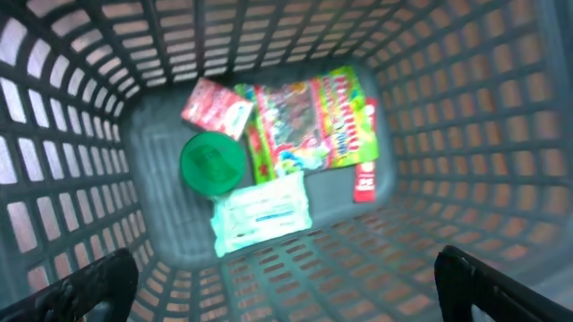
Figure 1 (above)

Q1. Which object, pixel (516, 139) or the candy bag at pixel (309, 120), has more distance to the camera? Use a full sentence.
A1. Seen from the camera, of pixel (516, 139) and the candy bag at pixel (309, 120) the further one is the candy bag at pixel (309, 120).

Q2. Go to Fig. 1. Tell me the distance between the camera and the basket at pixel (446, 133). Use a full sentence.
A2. From where the picture was taken, the basket at pixel (446, 133) is about 13.9 in away.

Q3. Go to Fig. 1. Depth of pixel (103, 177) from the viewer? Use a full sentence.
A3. The range from the camera to pixel (103, 177) is 10.1 in.

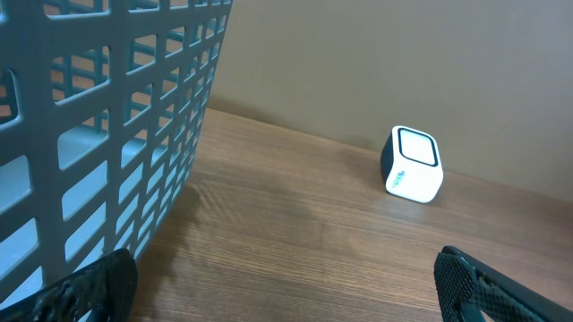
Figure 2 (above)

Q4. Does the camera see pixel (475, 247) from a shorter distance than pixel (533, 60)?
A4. yep

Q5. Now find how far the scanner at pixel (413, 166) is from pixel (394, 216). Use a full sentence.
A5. The distance separating pixel (394, 216) and the scanner at pixel (413, 166) is roughly 3.8 in.

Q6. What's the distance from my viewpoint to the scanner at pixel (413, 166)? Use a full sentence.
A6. The photo places the scanner at pixel (413, 166) at a depth of 19.0 in.

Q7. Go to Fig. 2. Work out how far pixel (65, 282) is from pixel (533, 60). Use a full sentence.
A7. Pixel (65, 282) and pixel (533, 60) sit about 28.7 in from each other.

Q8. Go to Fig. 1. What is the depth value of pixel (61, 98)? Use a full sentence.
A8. From where the picture was taken, pixel (61, 98) is about 8.3 in away.

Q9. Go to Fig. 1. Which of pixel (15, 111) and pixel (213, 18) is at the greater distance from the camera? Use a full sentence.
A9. From the camera's viewpoint, the farther of pixel (15, 111) and pixel (213, 18) is pixel (213, 18).

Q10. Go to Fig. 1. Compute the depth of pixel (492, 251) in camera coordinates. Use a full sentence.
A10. Seen from the camera, pixel (492, 251) lies at a depth of 10.3 in.

